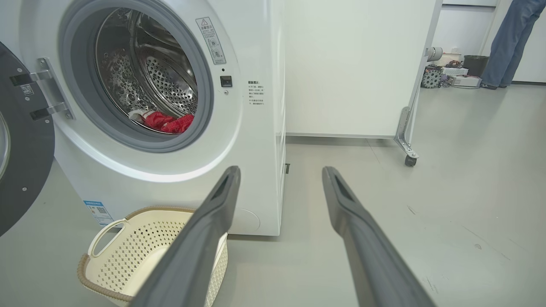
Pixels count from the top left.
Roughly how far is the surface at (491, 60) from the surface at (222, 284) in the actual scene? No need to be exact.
approximately 2944 mm
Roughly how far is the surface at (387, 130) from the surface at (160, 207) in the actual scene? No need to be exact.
approximately 1005 mm
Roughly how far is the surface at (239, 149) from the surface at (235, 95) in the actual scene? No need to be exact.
approximately 111 mm
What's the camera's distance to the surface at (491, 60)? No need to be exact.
approximately 1930 mm
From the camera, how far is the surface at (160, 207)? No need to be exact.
approximately 540 mm
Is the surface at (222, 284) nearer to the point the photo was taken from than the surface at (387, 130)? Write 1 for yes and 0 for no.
1
